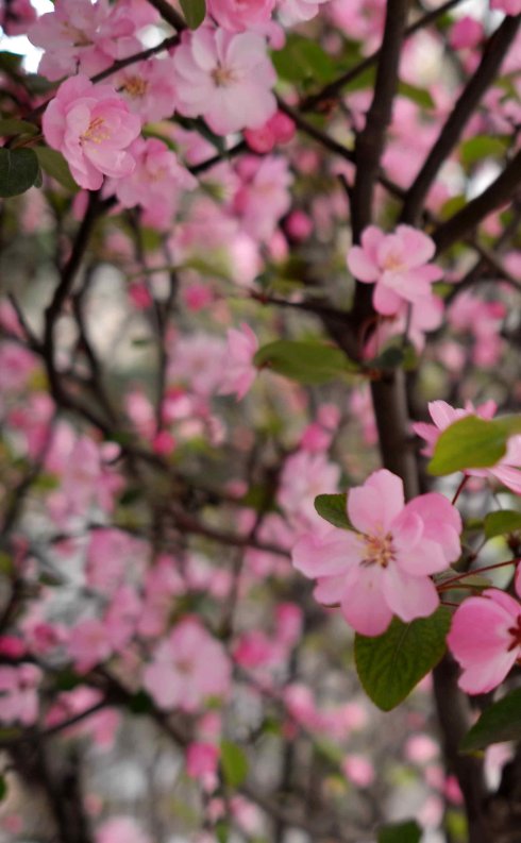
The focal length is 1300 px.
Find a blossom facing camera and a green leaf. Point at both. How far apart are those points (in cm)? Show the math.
Blossom facing camera: pixel (382, 554), depth ≈ 33.4 cm
Green leaf: pixel (400, 657), depth ≈ 33.7 cm
Offset in the image plane ≈ 2.8 cm
Depth offset = 33.7 - 33.4 = 0.3 cm
Straight-line distance = sqrt(offset in the image plane^2 + depth offset^2) = sqrt(2.8^2 + 0.3^2) = 2.8 cm
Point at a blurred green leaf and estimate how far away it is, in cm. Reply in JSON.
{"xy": [304, 360], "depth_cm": 48.0}
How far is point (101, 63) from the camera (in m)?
0.413
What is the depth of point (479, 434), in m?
0.308
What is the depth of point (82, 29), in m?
0.402
